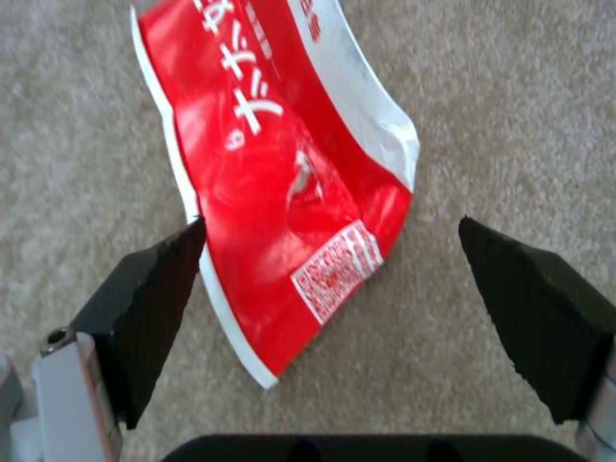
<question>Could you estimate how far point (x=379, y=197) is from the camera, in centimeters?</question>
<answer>Approx. 13.5 cm</answer>
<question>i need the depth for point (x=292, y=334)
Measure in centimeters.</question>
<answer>Approx. 14.1 cm</answer>
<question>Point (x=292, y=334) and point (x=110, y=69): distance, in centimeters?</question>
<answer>Approx. 16.4 cm</answer>
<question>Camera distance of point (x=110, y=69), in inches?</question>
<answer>Approx. 7.4 in</answer>
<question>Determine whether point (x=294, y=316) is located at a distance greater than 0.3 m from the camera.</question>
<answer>No</answer>
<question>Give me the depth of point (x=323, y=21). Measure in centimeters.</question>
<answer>Approx. 11.7 cm</answer>
